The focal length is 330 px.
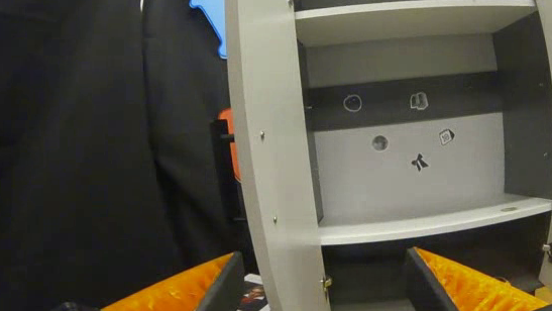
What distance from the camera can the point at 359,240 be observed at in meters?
0.51

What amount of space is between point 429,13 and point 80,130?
0.90 m

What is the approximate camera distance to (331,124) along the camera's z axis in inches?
29.99

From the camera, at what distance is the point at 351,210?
2.605 ft

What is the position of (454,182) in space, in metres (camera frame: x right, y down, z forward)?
(0.447, 0.089, 0.728)

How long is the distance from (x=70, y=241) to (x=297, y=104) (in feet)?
2.40

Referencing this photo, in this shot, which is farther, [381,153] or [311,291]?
[381,153]

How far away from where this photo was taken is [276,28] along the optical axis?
0.38 meters

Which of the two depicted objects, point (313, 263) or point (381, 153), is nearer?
point (313, 263)

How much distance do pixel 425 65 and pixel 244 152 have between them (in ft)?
2.01

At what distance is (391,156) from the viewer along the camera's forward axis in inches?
29.44

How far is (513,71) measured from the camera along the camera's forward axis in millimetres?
561

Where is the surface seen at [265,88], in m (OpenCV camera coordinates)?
(-0.012, -0.079, 0.329)

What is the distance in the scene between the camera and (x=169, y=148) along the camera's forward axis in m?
1.03

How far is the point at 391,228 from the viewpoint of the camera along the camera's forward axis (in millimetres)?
536

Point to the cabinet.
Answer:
[435,218]

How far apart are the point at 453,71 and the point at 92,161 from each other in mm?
995

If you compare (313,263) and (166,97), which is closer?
(313,263)
